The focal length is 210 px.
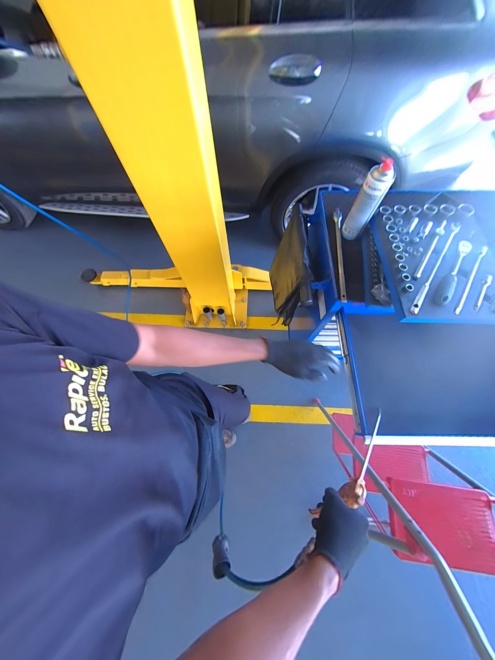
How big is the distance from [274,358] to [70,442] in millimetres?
360

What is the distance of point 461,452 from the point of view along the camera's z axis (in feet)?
4.200

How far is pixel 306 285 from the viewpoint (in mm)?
697

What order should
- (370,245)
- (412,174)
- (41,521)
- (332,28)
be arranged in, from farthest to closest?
(412,174) → (332,28) → (370,245) → (41,521)

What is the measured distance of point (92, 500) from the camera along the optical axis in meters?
0.180

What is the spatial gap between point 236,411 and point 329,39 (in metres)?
1.557

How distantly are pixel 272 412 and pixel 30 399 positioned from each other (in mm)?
1380

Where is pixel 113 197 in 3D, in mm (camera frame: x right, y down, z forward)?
(-1046, -1035, 1654)

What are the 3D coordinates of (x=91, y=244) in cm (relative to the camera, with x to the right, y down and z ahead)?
(-120.7, -66.2, 164.0)

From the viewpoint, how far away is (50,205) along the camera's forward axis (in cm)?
162.0

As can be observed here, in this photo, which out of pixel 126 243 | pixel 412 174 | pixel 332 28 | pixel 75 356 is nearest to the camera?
pixel 75 356

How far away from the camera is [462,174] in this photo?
129.2cm

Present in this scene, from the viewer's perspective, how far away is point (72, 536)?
0.159 meters

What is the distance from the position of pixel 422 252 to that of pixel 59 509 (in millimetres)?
832

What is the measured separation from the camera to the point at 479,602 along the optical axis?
127.1cm

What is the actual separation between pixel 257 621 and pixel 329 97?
1.751m

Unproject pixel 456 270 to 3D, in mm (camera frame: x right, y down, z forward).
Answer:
(551, -157, 559)

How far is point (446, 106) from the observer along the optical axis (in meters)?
1.223

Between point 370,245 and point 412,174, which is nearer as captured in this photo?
point 370,245

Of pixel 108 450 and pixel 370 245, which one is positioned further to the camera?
pixel 370 245

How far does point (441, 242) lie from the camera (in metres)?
0.600

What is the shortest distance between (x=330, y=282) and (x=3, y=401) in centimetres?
73.2

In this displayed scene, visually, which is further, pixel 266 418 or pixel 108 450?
pixel 266 418
